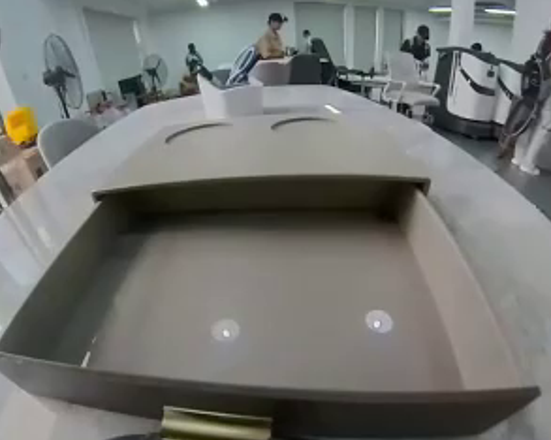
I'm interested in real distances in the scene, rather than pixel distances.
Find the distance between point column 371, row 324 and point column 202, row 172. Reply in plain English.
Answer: They're about 0.126 m apart.
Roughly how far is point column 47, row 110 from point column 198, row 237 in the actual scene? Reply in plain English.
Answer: Just about 3.878 m.
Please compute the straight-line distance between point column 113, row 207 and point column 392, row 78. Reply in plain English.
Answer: Looks like 3.488 m.
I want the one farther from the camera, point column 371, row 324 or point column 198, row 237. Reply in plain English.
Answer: Point column 198, row 237.
